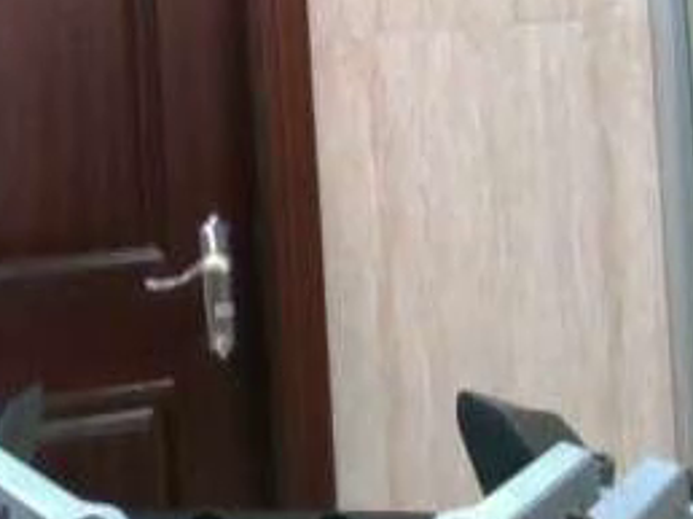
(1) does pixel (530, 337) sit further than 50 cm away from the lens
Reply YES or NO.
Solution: YES.
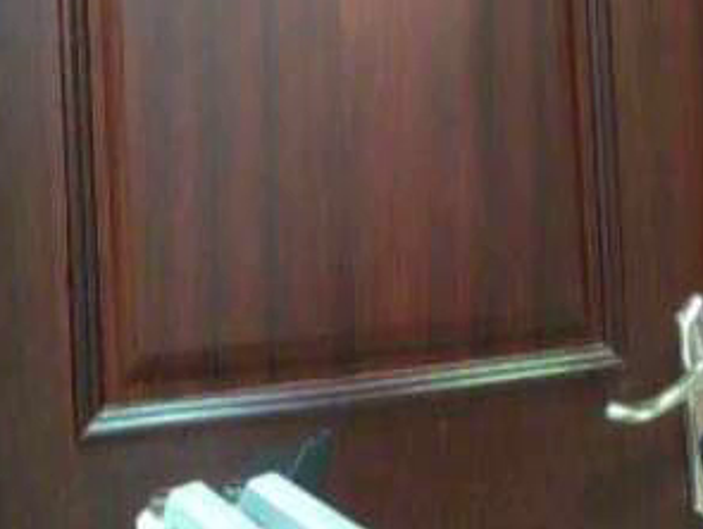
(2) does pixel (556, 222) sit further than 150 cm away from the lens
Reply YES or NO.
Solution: NO.
